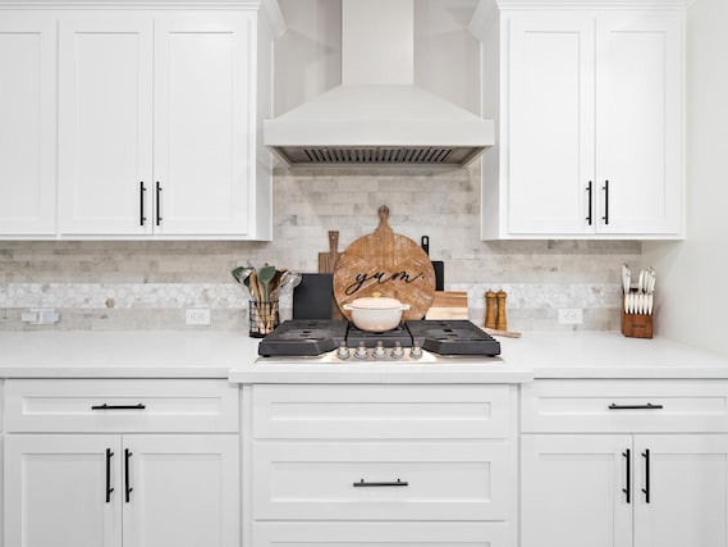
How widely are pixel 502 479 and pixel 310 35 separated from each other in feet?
6.93

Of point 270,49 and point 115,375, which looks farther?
point 270,49

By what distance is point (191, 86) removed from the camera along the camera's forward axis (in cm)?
210

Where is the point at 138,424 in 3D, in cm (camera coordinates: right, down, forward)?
(-78, 52, 177)

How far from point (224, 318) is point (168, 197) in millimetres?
665

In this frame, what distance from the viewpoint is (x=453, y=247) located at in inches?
97.6

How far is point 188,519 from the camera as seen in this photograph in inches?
69.7

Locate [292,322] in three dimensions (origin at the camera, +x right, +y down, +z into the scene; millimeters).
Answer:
(-326, 222, 2332)

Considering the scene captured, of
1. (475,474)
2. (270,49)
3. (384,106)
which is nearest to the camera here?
(475,474)

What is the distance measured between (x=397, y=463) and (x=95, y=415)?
1.05 metres

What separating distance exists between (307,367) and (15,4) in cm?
190

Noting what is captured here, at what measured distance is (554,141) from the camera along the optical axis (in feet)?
6.93

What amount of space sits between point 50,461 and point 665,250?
2589 mm

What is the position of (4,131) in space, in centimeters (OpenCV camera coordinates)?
(-147, -58, 210)

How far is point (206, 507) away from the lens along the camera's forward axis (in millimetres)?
1769

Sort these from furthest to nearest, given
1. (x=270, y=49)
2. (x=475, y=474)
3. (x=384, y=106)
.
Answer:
(x=270, y=49) → (x=384, y=106) → (x=475, y=474)

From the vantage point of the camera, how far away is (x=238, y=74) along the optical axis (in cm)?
210

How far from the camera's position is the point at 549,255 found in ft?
8.14

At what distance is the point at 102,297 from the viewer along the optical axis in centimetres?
248

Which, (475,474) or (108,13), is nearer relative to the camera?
(475,474)

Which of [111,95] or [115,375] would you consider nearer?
[115,375]

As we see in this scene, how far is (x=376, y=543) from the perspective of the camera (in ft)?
5.71

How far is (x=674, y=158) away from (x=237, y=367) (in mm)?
1928
